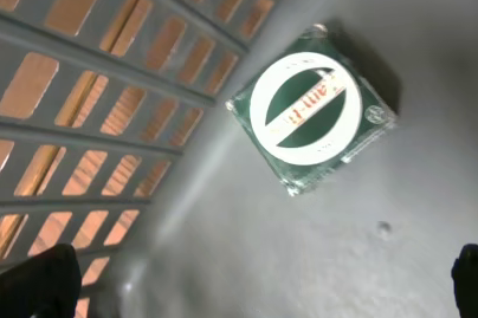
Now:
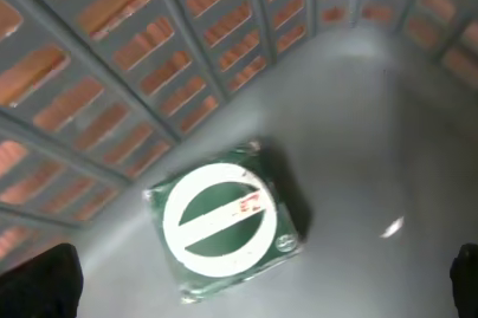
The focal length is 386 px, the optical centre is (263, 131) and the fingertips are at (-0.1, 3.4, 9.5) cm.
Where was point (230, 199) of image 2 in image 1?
[308, 87]
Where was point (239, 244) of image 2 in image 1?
[329, 126]
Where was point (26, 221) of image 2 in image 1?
[132, 150]
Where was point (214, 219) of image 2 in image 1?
[298, 110]
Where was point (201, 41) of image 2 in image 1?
out of view
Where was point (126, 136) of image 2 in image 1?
[191, 51]
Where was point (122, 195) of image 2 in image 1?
[208, 115]
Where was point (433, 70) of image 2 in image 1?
out of view
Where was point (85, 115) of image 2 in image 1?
[144, 34]
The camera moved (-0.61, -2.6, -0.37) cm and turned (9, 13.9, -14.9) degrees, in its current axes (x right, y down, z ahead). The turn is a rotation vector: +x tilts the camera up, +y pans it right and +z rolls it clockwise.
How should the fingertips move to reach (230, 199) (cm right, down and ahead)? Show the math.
In image 1: (308, 87)
Lens distortion: small
Without the rotation = (308, 87) rotated by (-9, -13.9, 14.9) degrees = (217, 148)
Parallax in y = 148 - 199 = -51 px
Pixels from centre = 148 - 131 = 17 px
Depth = (focal length * move down - pixels from centre * move ahead) / parallax = (386 * (-2.6) - 17 * (-0.37)) / (-51) = (-1003.6 - (-6.29)) / (-51) = -997.31 / (-51) = 19.6 cm
Right of the camera = (x - centre x) * depth / focal length = (230 - 263) * 19.6 / 386 = -1.7 cm
Down from the camera = (y - centre y) * depth / focal length = (199 - 131) * 19.6 / 386 = 3.5 cm
Offset = (right, down, depth) - fingertips = (-1.7, 3.5, 19.6) - (-0.1, 3.4, 9.5) = (-1.6, 0.1, 10.1) cm
Between the fingers? no
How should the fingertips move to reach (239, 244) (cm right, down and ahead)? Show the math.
In image 1: (329, 126)
Lens distortion: small
Without the rotation = (329, 126) rotated by (-9, -13.9, 14.9) degrees = (227, 191)
Parallax in y = 191 - 244 = -53 px
Pixels from centre = 191 - 131 = 60 px
Depth = (focal length * move down - pixels from centre * move ahead) / parallax = (386 * (-2.6) - 60 * (-0.37)) / (-53) = (-1003.6 - (-22.2)) / (-53) = -981.4 / (-53) = 18.5 cm
Right of the camera = (x - centre x) * depth / focal length = (239 - 263) * 18.5 / 386 = -1.2 cm
Down from the camera = (y - centre y) * depth / focal length = (244 - 131) * 18.5 / 386 = 5.4 cm
Offset = (right, down, depth) - fingertips = (-1.2, 5.4, 18.5) - (-0.1, 3.4, 9.5) = (-1.1, 2.0, 9.0) cm
Between the fingers? no
